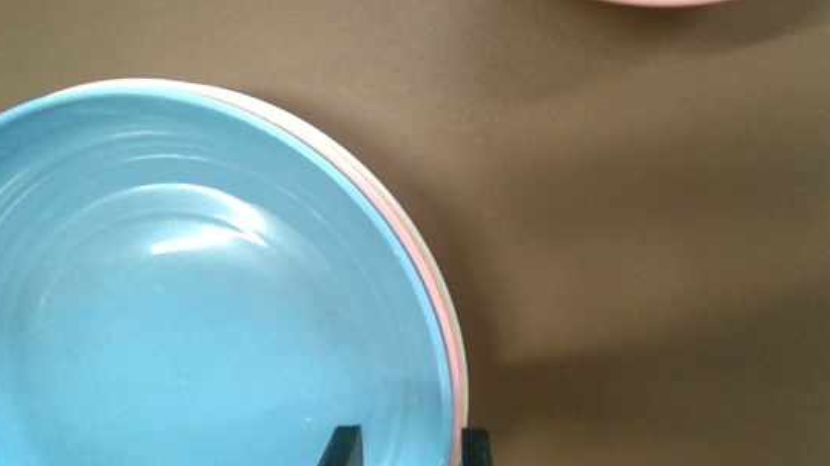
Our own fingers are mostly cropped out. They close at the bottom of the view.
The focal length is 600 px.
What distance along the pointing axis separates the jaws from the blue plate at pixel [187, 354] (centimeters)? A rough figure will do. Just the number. 5
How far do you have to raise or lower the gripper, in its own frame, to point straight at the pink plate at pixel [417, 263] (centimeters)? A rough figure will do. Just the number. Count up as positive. 5
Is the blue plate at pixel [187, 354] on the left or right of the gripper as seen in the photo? left
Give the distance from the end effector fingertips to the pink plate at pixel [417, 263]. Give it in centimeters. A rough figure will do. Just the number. 6
